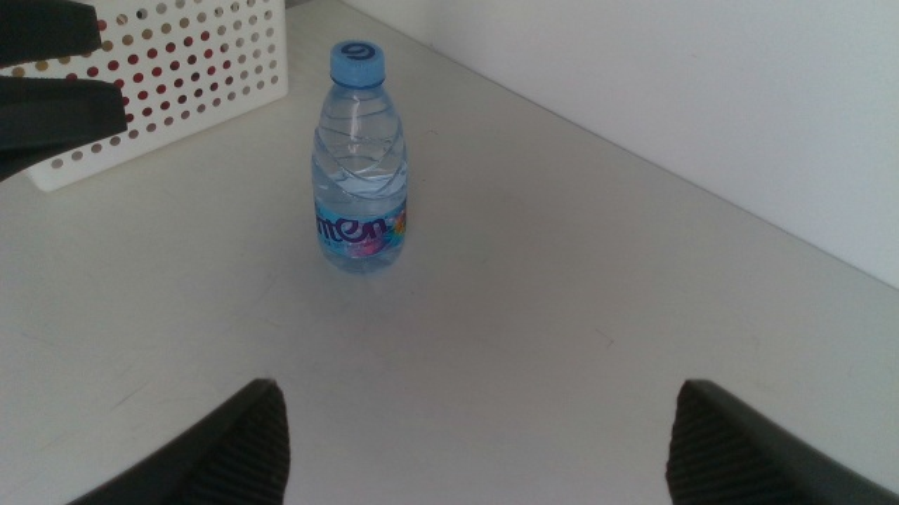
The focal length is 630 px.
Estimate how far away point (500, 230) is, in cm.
52.3
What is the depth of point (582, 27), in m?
0.57
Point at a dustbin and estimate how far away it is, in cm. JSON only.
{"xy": [176, 77], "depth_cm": 52.3}
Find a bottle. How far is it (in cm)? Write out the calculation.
Position in the image: (363, 159)
Edge pixels: (360, 41), (360, 271)
Size in the image = 271 - 41 = 230 px
Real size ~ 16.0 cm
Distance = focal length * real size / size in the image = 630 * 16.0 / 230 = 43.8 cm
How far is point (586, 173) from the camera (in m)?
0.59
